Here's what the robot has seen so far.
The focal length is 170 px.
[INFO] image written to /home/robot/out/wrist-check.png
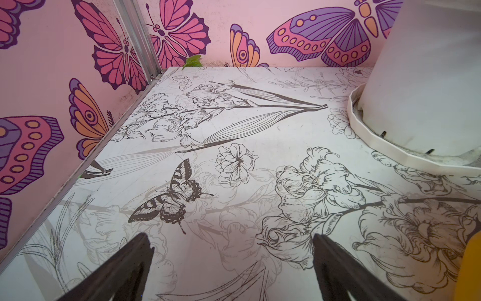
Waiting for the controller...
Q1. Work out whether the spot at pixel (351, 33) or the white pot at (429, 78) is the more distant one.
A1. The spot at pixel (351, 33)

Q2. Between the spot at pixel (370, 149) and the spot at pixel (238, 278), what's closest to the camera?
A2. The spot at pixel (238, 278)

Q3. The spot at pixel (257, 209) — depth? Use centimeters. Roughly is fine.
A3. 18 centimetres

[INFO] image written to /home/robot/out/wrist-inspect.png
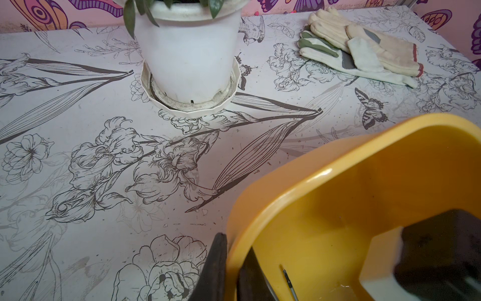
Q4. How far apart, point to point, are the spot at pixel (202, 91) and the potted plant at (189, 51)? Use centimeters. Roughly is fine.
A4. 6 centimetres

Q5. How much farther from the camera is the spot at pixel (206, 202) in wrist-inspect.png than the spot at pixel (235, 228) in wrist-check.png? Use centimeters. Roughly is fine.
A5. 5 centimetres

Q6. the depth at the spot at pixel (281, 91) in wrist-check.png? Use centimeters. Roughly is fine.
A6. 32 centimetres

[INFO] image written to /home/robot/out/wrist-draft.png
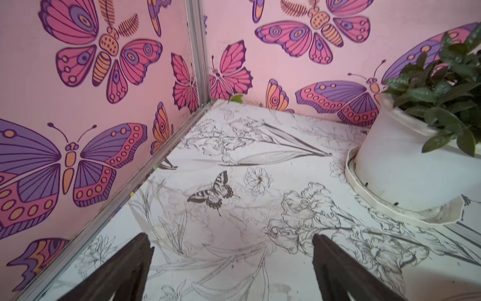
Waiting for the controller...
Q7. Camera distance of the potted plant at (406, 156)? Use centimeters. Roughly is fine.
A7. 24 centimetres

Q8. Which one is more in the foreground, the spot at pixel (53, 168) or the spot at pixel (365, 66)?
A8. The spot at pixel (53, 168)

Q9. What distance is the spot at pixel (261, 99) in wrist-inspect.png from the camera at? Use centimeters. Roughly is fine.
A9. 30 centimetres

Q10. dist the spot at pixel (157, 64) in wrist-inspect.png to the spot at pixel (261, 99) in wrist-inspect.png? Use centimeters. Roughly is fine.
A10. 17 centimetres

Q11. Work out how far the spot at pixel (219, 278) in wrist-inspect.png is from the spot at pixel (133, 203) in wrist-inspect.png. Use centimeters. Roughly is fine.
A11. 19 centimetres

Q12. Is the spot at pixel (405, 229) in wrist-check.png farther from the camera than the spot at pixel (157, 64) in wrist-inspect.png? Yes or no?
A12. No

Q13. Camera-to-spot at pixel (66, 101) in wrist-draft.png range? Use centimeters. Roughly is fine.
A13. 25 centimetres

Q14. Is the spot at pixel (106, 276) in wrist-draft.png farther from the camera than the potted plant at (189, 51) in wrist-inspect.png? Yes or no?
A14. No

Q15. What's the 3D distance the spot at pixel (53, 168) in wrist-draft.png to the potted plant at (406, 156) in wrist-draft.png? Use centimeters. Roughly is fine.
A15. 51 centimetres

